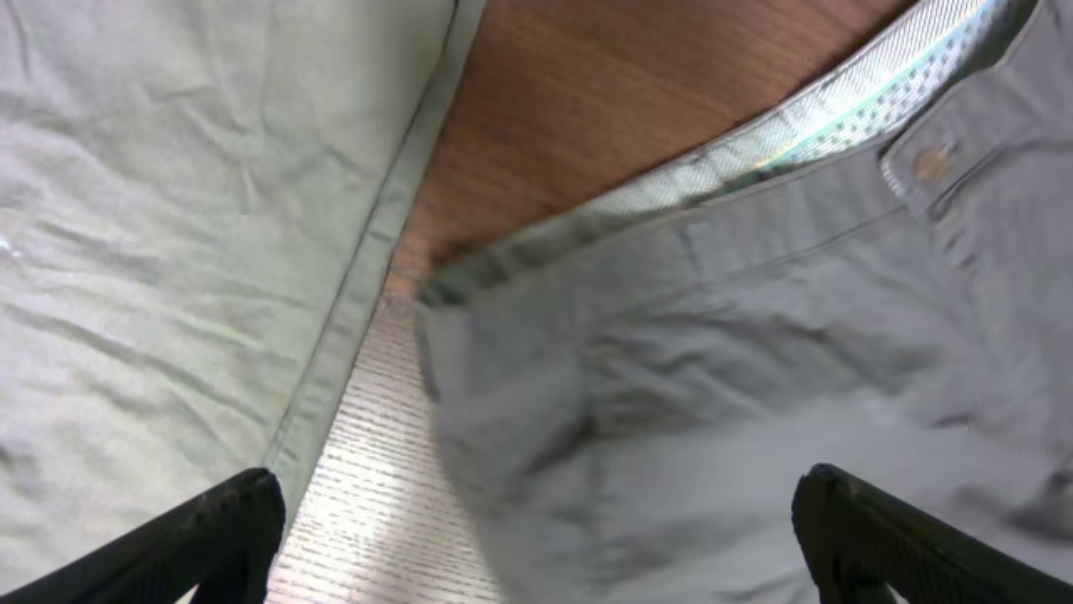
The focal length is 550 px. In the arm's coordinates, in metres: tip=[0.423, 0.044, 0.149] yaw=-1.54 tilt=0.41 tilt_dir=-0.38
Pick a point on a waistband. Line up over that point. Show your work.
Waistband: pixel (500, 317)
Spot straight below the gripper: (482, 347)
Error right in the picture ≈ 0.008 m
Error up in the picture ≈ 0.013 m
Picture right, in the arm's axes = (cos(yaw), sin(yaw)) = (cos(-1.54), sin(-1.54)) = (0.031, -1.000)
Picture up, in the arm's axes = (-sin(yaw), cos(yaw)) = (1.000, 0.031)
Move = error right × picture right + error up × picture up = 0.008 × (0.031, -1.000) + 0.013 × (1.000, 0.031) = (0.013, -0.008) m
Goal = tip + move = (0.423, 0.044) + (0.013, -0.008) = (0.436, 0.036) m
Distance to move = √(0.013² + (-0.008)²) = 0.015 m
Already lined up (within 0.02 m)? 0.015 < 0.02, so yes
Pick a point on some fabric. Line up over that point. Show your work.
Fabric: pixel (207, 118)
Spot straight below the gripper: (482, 347)
Error right in the picture ≈ -0.109 m
Error up in the picture ≈ 0.095 m
Picture right, in the arm's axes = (cos(yaw), sin(yaw)) = (cos(-1.54), sin(-1.54)) = (0.031, -1.000)
Picture up, in the arm's axes = (-sin(yaw), cos(yaw)) = (1.000, 0.031)
Move = error right × picture right + error up × picture up = -0.109 × (0.031, -1.000) + 0.095 × (1.000, 0.031) = (0.092, 0.112) m
Goal = tip + move = (0.423, 0.044) + (0.092, 0.112) = (0.515, 0.156) m
Distance to move = √(0.092² + 0.112²) = 0.145 m
Already lined up (within 0.02 m)? 0.145 ≥ 0.02, so no
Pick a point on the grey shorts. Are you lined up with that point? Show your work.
Grey shorts: pixel (698, 344)
Spot straight below the gripper: (482, 347)
Error right in the picture ≈ 0.105 m
Error up in the picture ≈ -0.001 m
Picture right, in the arm's axes = (cos(yaw), sin(yaw)) = (cos(-1.54), sin(-1.54)) = (0.031, -1.000)
Picture up, in the arm's axes = (-sin(yaw), cos(yaw)) = (1.000, 0.031)
Move = error right × picture right + error up × picture up = 0.105 × (0.031, -1.000) + (-0.001) × (1.000, 0.031) = (0.002, -0.105) m
Goal = tip + move = (0.423, 0.044) + (0.002, -0.105) = (0.425, -0.061) m
Distance to move = √(0.002² + (-0.105)²) = 0.105 m
Lined up (within 0.02 m)? 0.105 ≥ 0.02, so no
